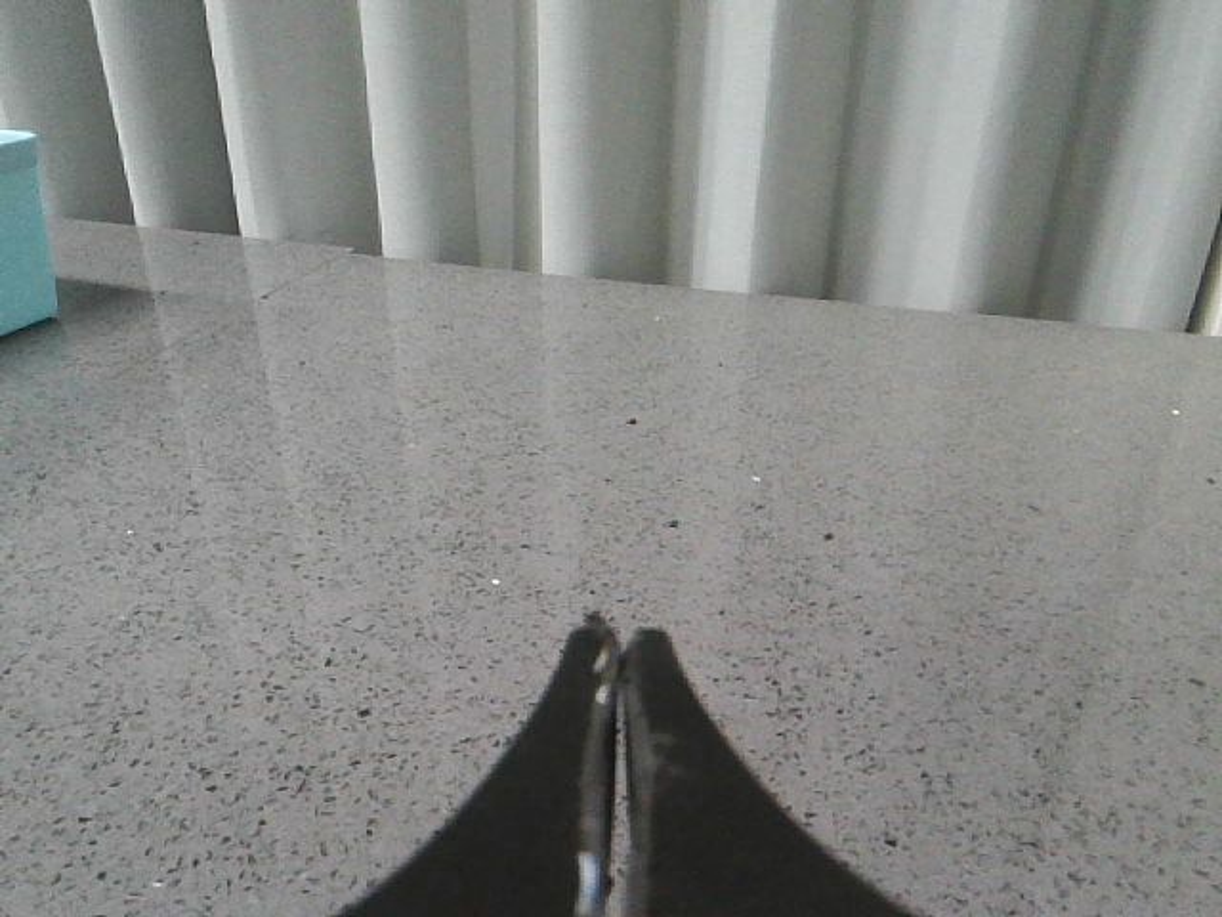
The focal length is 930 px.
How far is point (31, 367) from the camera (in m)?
0.49
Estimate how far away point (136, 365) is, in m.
0.50
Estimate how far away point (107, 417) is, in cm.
44.4
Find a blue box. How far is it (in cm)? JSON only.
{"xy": [21, 228], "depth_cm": 52.4}
